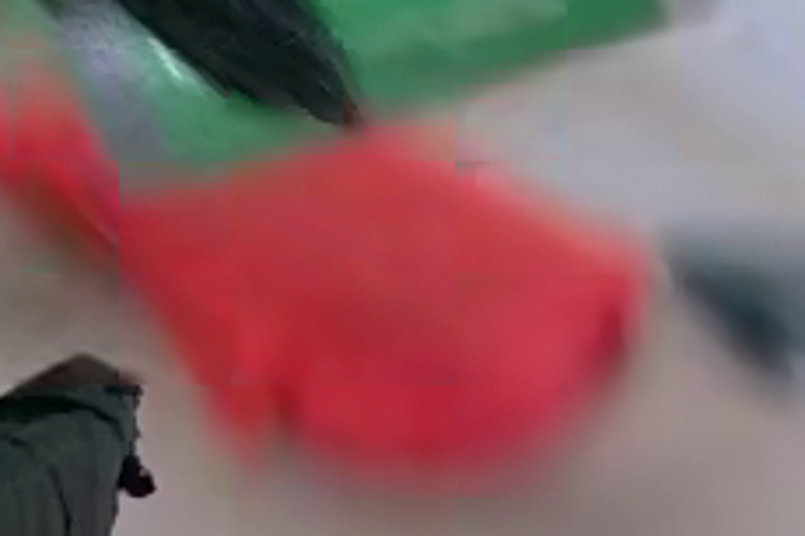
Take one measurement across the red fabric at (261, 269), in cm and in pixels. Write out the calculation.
Actual span ≈ 21.0 cm
Edge pixels: (17, 204), (622, 365)
Apparent span = √((622 − 17)² + (365 − 204)²) = 626 px
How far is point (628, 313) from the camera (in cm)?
46.5
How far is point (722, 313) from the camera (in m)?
0.549
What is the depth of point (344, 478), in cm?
40.0
